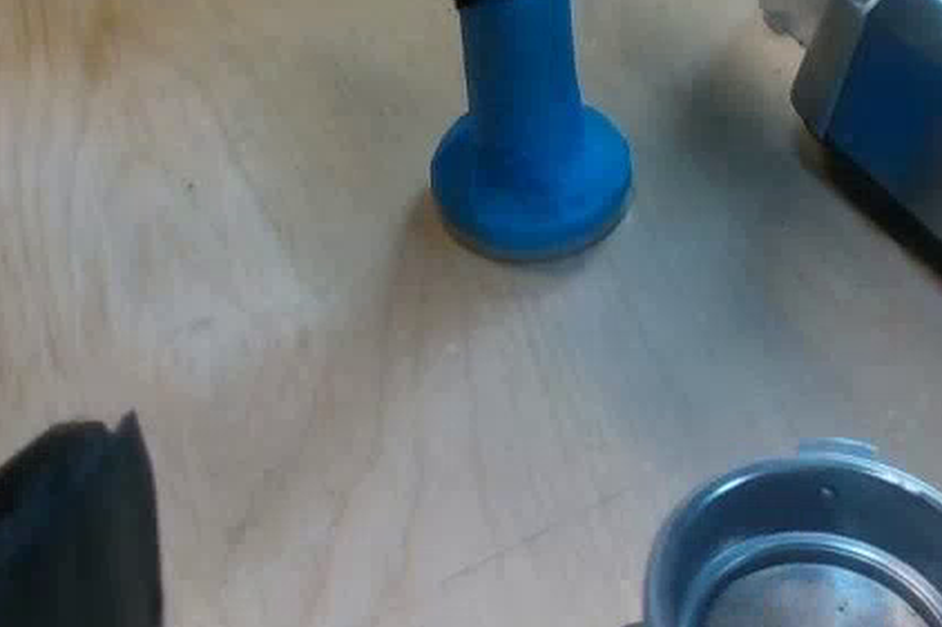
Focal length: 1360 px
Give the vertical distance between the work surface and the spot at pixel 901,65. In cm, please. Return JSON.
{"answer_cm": 4.7}
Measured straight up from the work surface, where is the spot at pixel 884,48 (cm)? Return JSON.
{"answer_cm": 4.8}
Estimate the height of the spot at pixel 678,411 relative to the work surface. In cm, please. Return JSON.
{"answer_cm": 0.0}
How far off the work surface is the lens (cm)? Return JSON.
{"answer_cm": 23.7}
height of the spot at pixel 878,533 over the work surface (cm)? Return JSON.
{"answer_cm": 2.8}
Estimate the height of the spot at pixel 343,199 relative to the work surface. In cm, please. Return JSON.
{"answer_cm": 0.0}
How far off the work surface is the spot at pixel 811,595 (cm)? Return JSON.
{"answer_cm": 1.9}
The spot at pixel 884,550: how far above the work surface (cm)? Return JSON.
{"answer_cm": 2.5}
